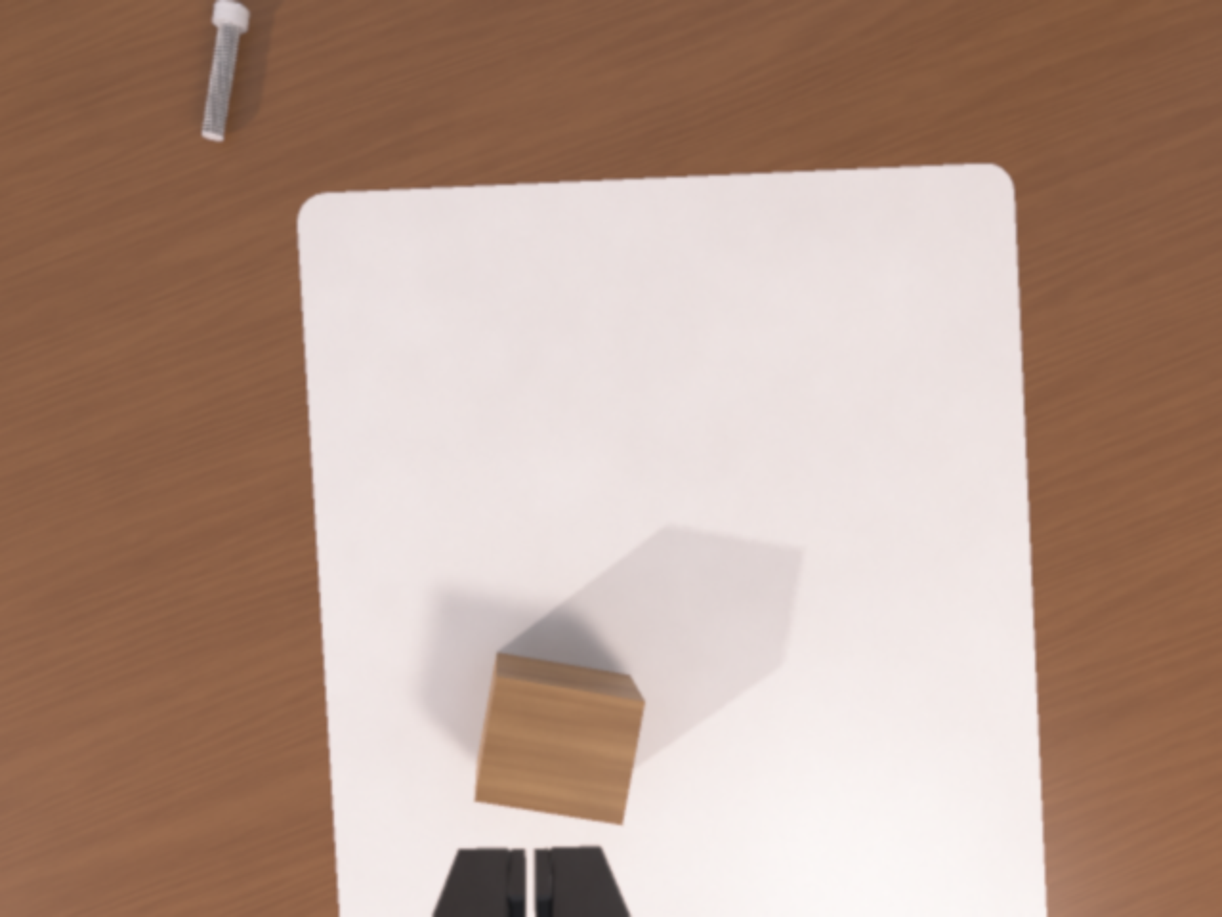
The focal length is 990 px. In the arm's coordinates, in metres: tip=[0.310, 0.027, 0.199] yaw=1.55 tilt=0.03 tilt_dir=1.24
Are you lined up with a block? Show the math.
Block: at (558, 740)
Going straight down, the gripper lands at: (508, 600)
Error right in the picture ≈ 0.017 m
Error up in the picture ≈ -0.044 m
Picture right, in the arm's axes = (cos(yaw), sin(yaw)) = (cos(1.55), sin(1.55)) = (0.021, 1.000)
Picture up, in the arm's axes = (-sin(yaw), cos(yaw)) = (-1.000, 0.021)
Move = error right × picture right + error up × picture up = 0.017 × (0.021, 1.000) + (-0.044) × (-1.000, 0.021) = (0.044, 0.016) m
Goal = tip + move = (0.310, 0.027) + (0.044, 0.016) = (0.354, 0.043) m
Length of the move = √(0.044² + 0.016²) = 0.047 m
Lined up (within 0.02 m)? 0.047 ≥ 0.02, so no
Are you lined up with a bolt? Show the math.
Bolt: at (224, 63)
Going straight down, the gripper lands at: (508, 600)
Error right in the picture ≈ -0.104 m
Error up in the picture ≈ 0.204 m
Picture right, in the arm's axes = (cos(yaw), sin(yaw)) = (cos(1.55), sin(1.55)) = (0.021, 1.000)
Picture up, in the arm's axes = (-sin(yaw), cos(yaw)) = (-1.000, 0.021)
Move = error right × picture right + error up × picture up = -0.104 × (0.021, 1.000) + 0.204 × (-1.000, 0.021) = (-0.206, -0.100) m
Goal = tip + move = (0.310, 0.027) + (-0.206, -0.100) = (0.104, -0.073) m
Length of the move = √((-0.206)² + (-0.100)²) = 0.229 m
Lined up (within 0.02 m)? 0.229 ≥ 0.02, so no
